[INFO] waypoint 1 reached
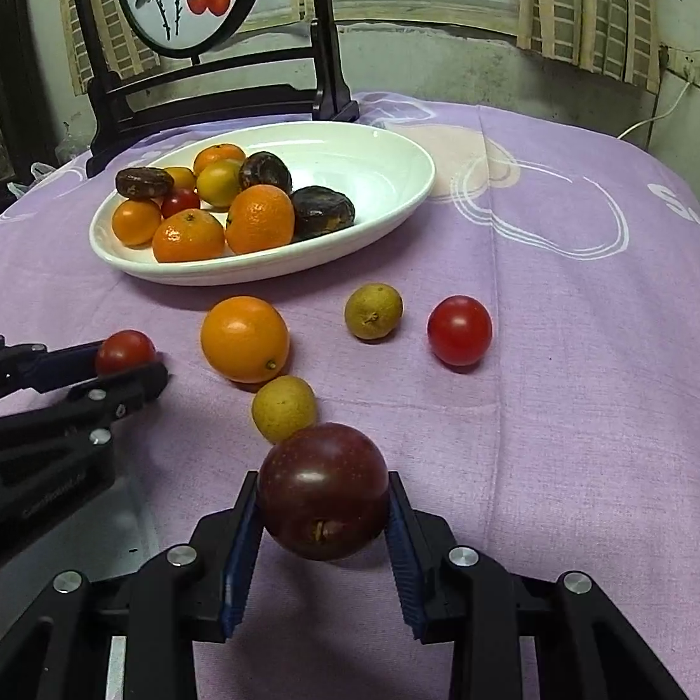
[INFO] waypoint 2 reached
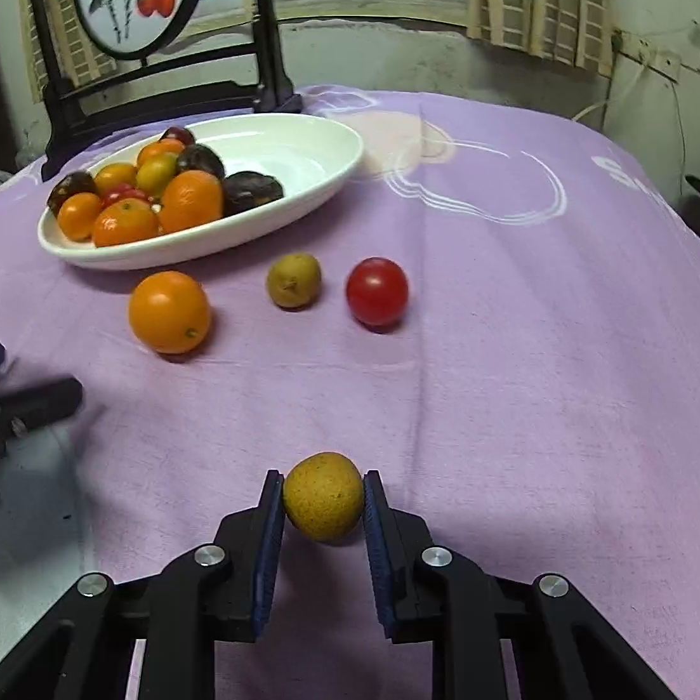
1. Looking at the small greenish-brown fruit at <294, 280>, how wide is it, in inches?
1.0
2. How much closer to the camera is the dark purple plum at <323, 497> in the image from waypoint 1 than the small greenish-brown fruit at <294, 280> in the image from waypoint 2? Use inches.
3.2
